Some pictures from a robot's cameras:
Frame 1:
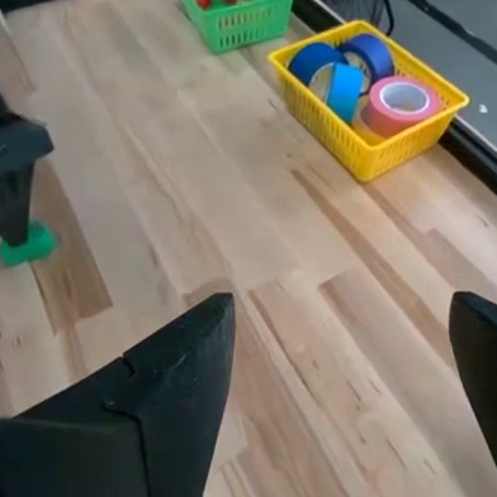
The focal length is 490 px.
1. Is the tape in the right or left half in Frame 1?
Right
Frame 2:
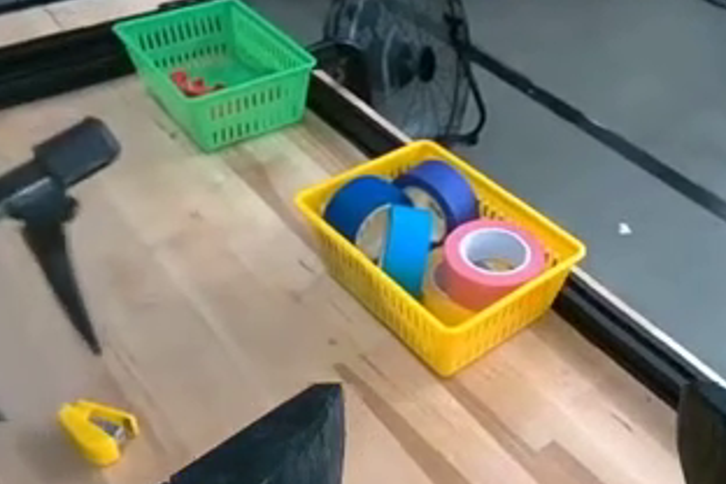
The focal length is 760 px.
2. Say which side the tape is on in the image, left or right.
Right
